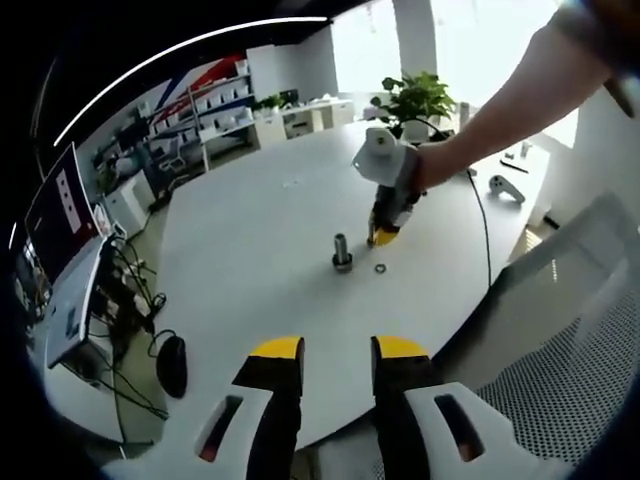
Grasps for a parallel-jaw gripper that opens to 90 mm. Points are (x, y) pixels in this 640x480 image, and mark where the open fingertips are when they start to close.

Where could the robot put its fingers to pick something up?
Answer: [[330, 252], [351, 249]]

